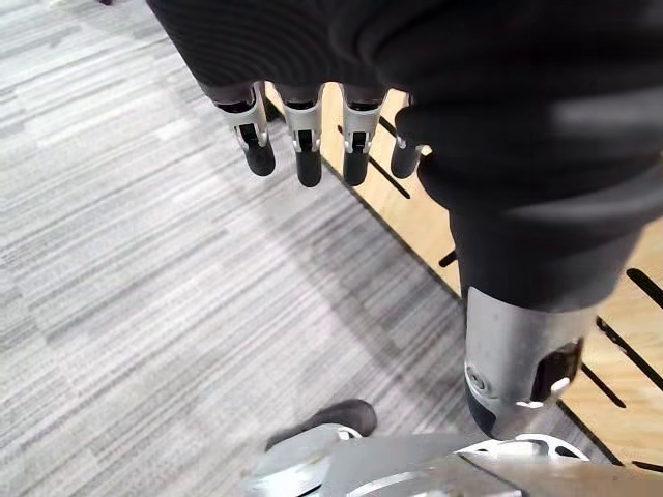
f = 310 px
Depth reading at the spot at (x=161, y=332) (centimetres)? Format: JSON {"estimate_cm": 57.8}
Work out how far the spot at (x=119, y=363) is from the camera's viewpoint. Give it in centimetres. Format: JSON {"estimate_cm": 55.3}
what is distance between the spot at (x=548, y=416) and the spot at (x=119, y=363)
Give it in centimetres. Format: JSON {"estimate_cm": 83.6}
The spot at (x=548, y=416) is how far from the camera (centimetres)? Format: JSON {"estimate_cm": 64.2}
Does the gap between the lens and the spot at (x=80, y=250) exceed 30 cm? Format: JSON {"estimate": true}
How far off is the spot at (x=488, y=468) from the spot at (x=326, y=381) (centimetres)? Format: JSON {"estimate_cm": 45.4}
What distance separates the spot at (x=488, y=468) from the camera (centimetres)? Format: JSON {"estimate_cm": 15.4}
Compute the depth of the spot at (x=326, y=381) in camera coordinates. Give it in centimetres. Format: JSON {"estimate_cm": 57.9}
